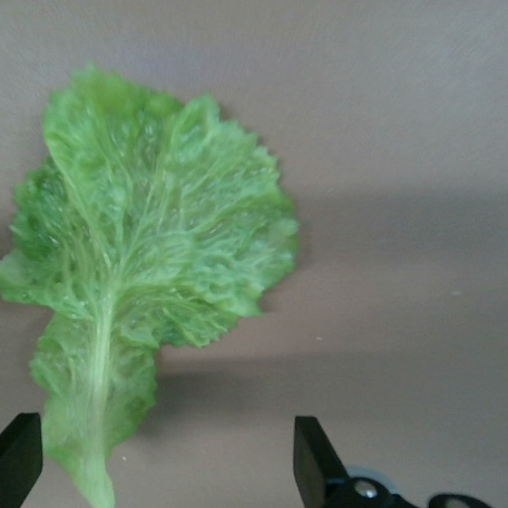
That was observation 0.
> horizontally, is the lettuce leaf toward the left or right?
Left
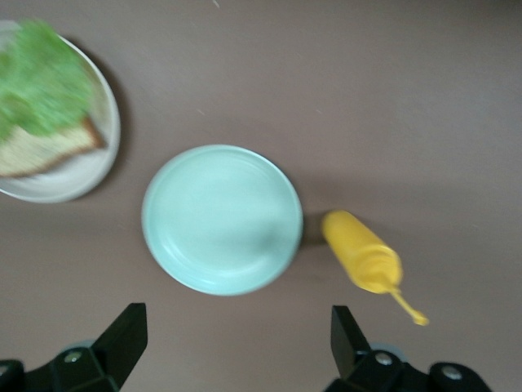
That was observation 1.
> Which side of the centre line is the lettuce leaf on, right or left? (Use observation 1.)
Left
